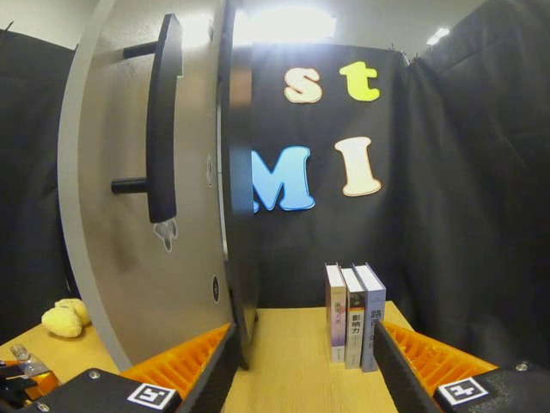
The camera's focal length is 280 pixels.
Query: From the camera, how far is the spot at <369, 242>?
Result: 40 inches
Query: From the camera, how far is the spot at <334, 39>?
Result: 93 inches
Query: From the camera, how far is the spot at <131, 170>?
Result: 6 inches
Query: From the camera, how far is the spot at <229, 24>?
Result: 16 inches
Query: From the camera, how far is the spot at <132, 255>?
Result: 6 inches
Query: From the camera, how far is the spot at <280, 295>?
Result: 41 inches
